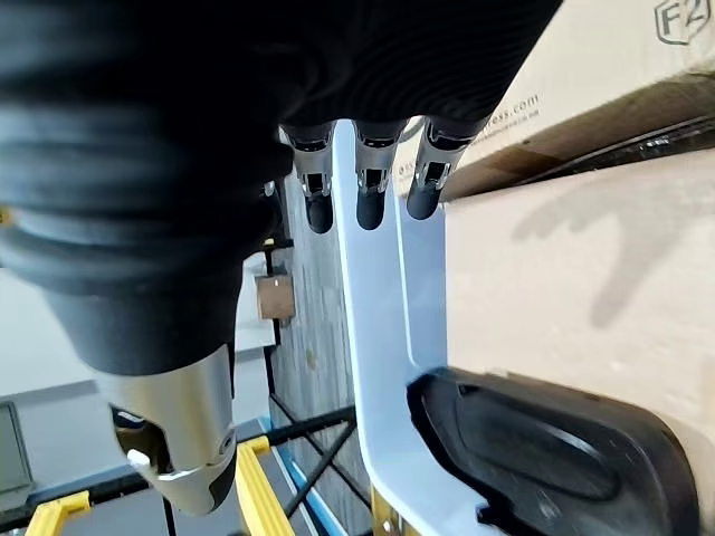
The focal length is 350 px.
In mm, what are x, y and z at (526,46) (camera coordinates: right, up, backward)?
(36, 47, -69)

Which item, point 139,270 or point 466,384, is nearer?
point 139,270

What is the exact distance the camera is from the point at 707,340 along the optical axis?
22.0 centimetres

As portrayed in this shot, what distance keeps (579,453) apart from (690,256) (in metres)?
0.17

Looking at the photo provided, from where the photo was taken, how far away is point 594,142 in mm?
276

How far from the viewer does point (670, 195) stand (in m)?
0.23

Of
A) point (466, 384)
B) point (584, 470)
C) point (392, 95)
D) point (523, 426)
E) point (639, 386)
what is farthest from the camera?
point (466, 384)

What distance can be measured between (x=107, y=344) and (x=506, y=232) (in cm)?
34.5

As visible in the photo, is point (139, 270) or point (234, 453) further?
point (234, 453)

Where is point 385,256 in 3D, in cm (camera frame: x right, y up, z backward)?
(6.0, 3.9, -46.9)

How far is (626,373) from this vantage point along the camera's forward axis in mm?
266

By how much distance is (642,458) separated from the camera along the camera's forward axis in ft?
0.80

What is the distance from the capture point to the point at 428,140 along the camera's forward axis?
0.408ft

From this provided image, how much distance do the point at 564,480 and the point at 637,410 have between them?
0.09 meters

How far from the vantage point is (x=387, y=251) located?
1.541 feet

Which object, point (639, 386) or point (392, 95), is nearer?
point (392, 95)

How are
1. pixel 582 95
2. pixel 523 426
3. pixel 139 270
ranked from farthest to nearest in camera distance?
1. pixel 523 426
2. pixel 582 95
3. pixel 139 270

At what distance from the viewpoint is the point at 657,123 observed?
247 mm

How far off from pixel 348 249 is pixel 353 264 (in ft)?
0.07

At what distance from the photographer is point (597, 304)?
0.902ft

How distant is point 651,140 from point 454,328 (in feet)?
0.80

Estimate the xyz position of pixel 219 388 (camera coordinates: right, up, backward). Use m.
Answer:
(-0.026, -0.022, -0.075)

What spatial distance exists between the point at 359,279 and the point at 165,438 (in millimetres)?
391
